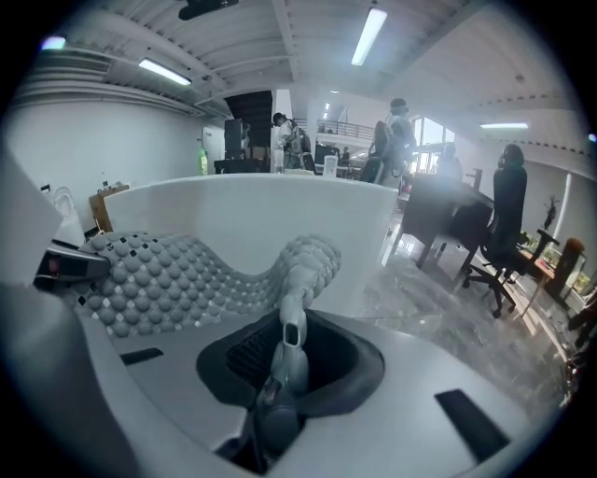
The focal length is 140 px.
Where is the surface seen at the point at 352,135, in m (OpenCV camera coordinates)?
(3.058, -5.801, 6.311)

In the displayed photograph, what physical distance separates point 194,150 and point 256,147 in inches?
96.10

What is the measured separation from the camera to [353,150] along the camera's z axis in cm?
661.6

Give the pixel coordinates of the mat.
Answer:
(186,275)

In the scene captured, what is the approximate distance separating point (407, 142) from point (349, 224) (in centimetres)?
165.1

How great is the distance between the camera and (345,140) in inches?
255.56

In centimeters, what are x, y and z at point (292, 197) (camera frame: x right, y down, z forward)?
(-0.8, -10.3, 31.5)

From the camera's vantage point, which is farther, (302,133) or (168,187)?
(302,133)

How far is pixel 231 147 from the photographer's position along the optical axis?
300.4 cm

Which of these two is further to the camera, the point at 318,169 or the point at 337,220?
the point at 318,169

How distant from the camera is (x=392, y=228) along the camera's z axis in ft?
5.96

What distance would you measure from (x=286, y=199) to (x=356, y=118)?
8329 mm

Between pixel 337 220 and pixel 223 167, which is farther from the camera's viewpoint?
pixel 223 167

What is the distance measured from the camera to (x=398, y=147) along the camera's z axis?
112.0 centimetres

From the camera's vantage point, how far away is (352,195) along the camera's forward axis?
29.5 cm

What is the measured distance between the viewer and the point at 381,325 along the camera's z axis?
54.6cm

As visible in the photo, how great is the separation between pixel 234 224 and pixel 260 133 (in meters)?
4.43

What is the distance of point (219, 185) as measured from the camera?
31.7cm
